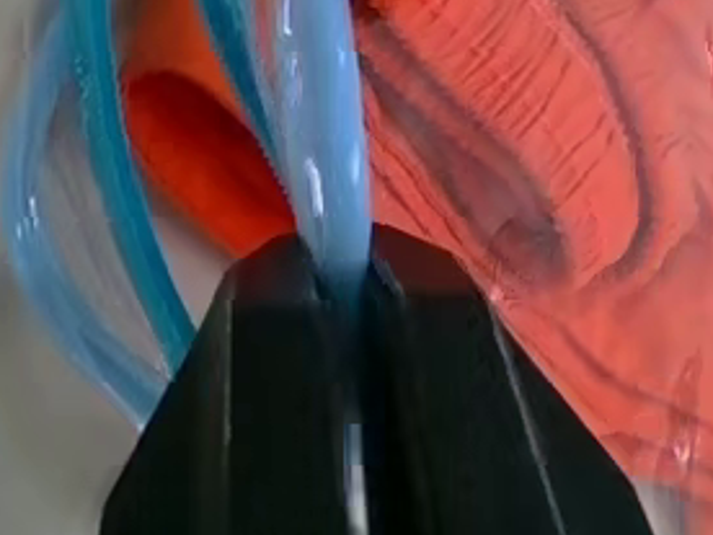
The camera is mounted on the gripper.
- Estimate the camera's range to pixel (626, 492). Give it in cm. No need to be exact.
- 7cm from the camera.
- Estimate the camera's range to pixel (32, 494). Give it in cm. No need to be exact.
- 12cm from the camera.
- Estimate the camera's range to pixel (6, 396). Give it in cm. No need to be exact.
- 12cm from the camera.
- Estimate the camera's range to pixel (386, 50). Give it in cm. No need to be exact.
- 14cm from the camera.
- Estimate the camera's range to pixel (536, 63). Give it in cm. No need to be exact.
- 15cm from the camera.
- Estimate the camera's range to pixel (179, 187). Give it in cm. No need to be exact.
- 12cm from the camera.
